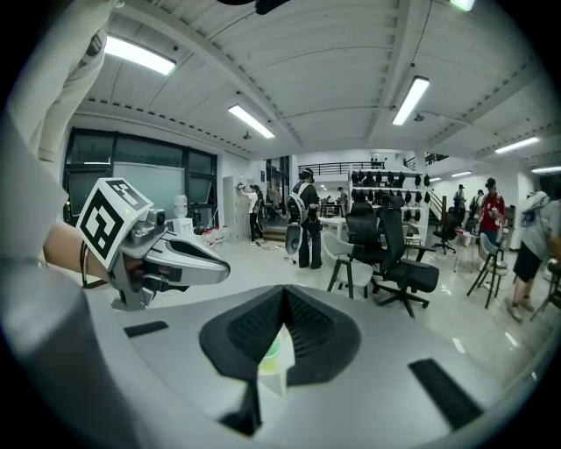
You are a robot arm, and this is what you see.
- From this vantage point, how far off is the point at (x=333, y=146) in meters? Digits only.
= 3.30
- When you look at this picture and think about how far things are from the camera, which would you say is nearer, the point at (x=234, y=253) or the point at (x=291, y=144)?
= point at (x=234, y=253)
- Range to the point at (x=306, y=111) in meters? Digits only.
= 2.10
